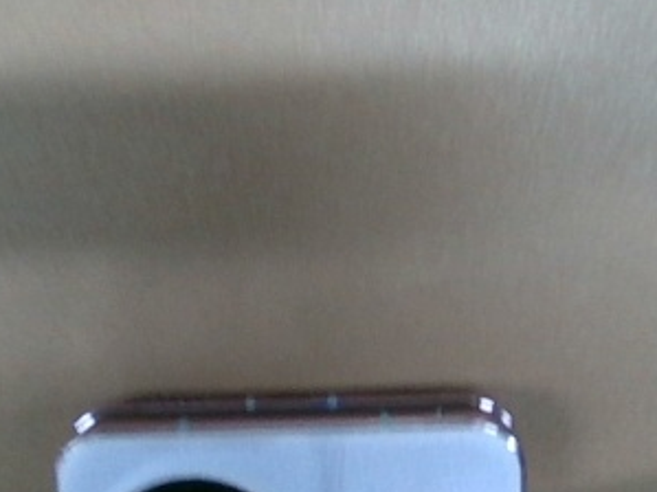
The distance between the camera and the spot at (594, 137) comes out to 13.5 cm.
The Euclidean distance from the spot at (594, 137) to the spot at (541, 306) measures 2.9 cm.
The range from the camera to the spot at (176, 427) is 13.8 cm.
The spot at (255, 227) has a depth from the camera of 13.9 cm.
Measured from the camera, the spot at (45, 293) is 14.2 cm away.
